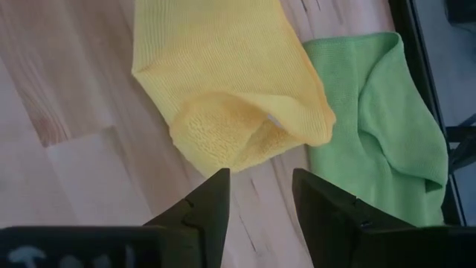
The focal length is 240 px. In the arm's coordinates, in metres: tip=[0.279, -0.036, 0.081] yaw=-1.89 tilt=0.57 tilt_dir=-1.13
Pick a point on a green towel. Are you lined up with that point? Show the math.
Green towel: at (382, 159)
Going straight down, the gripper lands at: (215, 163)
Gap right in the image ~ 0.216 m
Gap up in the image ~ -0.007 m
Image right, in the arm's axes = (cos(yaw), sin(yaw)) = (cos(-1.89), sin(-1.89)) = (-0.314, -0.949)
Image up, in the arm's axes = (-sin(yaw), cos(yaw)) = (0.949, -0.314)
Move = gap right * image right + gap up * image up = 0.216 * (-0.314, -0.949) + (-0.007) * (0.949, -0.314) = (-0.074, -0.203) m
Target = tip + move = (0.279, -0.036) + (-0.074, -0.203) = (0.205, -0.239) m
Distance to move = sqrt((-0.074)**2 + (-0.203)**2) = 0.216 m
Lined up (within 0.02 m)? 0.216 >= 0.02, so no
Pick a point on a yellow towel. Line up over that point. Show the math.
Yellow towel: at (224, 71)
Going straight down, the gripper lands at: (215, 163)
Gap right in the image ~ 0.017 m
Gap up in the image ~ 0.074 m
Image right, in the arm's axes = (cos(yaw), sin(yaw)) = (cos(-1.89), sin(-1.89)) = (-0.314, -0.949)
Image up, in the arm's axes = (-sin(yaw), cos(yaw)) = (0.949, -0.314)
Move = gap right * image right + gap up * image up = 0.017 * (-0.314, -0.949) + 0.074 * (0.949, -0.314) = (0.065, -0.039) m
Target = tip + move = (0.279, -0.036) + (0.065, -0.039) = (0.344, -0.075) m
Distance to move = sqrt(0.065**2 + (-0.039)**2) = 0.076 m
Already lined up (within 0.02 m)? 0.076 >= 0.02, so no
